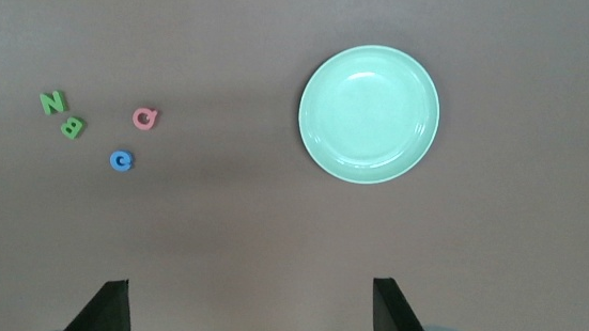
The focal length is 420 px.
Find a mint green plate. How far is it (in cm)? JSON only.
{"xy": [369, 107], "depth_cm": 60.3}
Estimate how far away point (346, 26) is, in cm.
58.2
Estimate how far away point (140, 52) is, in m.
0.594
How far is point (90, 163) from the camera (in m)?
0.633
